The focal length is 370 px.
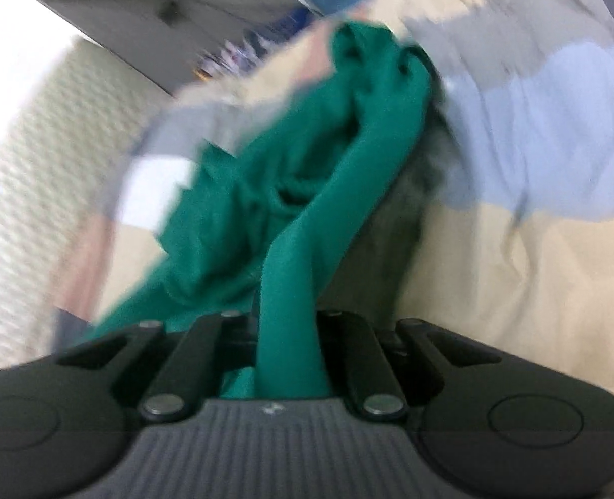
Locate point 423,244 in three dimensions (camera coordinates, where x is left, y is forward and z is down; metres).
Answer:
(-0.099, 0.304, -0.002)

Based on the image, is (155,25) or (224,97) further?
(155,25)

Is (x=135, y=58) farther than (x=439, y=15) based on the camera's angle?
Yes

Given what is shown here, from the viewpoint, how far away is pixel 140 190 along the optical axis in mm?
754

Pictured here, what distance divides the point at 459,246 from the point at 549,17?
0.247 meters

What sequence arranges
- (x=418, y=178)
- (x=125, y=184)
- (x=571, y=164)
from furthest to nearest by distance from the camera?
(x=125, y=184) → (x=418, y=178) → (x=571, y=164)

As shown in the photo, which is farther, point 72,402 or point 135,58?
point 135,58

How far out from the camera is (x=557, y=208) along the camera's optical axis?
0.227m

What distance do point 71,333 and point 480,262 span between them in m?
0.744

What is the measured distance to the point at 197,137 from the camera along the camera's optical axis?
746 mm

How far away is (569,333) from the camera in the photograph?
0.188 metres

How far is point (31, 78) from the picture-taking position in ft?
2.743

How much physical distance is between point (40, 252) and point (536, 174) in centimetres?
106.1

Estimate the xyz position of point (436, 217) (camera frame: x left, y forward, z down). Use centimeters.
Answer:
(-11.2, 30.6, -2.5)

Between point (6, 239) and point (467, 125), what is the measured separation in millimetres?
1041

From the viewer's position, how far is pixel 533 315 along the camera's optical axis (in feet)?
0.705

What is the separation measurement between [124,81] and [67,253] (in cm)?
59.9

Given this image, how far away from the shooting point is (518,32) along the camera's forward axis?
0.983 ft

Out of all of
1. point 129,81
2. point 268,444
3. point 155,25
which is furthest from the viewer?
point 155,25

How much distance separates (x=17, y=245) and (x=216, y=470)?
3.427 ft

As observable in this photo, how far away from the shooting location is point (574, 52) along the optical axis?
0.228 m

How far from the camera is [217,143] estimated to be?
72.0 cm

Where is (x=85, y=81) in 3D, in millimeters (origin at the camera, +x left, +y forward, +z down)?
(693, 935, -515)
